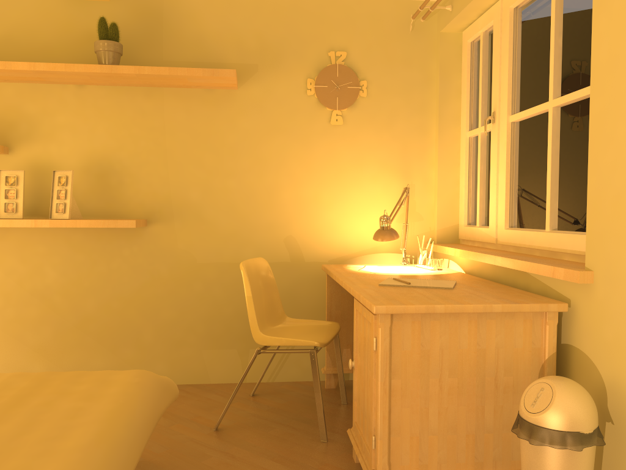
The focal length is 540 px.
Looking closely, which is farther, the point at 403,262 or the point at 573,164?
the point at 403,262

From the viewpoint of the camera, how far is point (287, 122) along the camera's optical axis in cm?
321

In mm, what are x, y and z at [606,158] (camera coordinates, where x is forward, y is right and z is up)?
(1699, 919, 239)

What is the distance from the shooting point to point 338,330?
2770 mm

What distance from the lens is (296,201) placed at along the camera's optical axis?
3234mm

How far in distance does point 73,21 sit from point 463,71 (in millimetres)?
2257

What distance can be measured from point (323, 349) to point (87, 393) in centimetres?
172

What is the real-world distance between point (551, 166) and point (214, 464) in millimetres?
1854

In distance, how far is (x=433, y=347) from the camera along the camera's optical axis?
72.7 inches

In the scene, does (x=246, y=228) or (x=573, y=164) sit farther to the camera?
(x=246, y=228)

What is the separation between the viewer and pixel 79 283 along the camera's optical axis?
3.12 meters

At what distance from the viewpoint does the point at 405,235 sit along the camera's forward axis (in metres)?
3.18

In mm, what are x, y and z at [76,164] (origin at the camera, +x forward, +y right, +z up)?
(3091, -1347, 403)

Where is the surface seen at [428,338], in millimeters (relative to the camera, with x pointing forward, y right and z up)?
(1843, 392, -352)

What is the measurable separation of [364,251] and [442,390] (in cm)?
150

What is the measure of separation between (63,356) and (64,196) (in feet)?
3.09

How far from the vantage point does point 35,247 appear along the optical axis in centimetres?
309

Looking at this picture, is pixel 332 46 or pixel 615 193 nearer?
pixel 615 193

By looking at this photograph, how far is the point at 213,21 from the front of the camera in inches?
124

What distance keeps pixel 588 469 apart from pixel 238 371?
2.10 metres

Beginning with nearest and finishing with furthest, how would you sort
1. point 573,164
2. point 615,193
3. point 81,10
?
point 615,193
point 573,164
point 81,10

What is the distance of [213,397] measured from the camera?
118 inches

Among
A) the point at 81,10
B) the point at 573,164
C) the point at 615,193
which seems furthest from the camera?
the point at 81,10
